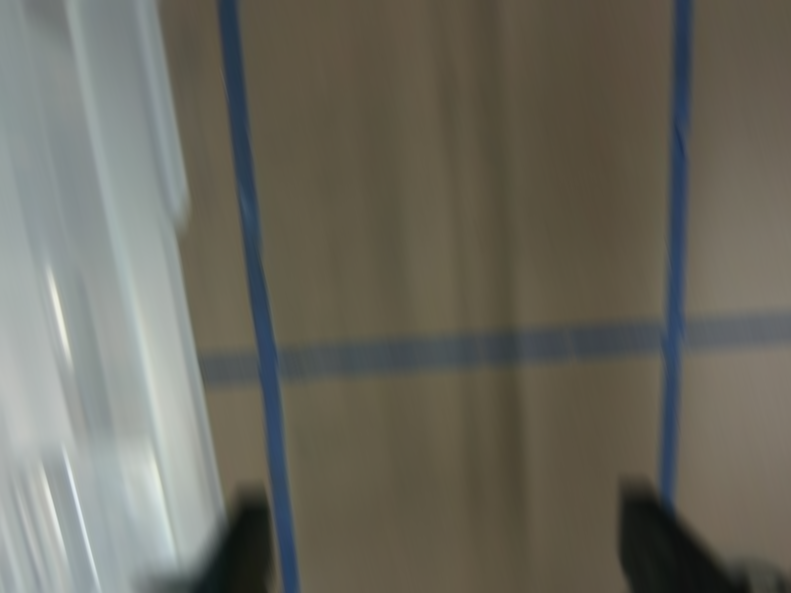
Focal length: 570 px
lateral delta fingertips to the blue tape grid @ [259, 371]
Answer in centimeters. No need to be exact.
9 left
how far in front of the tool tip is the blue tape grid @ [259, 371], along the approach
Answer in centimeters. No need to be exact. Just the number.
17
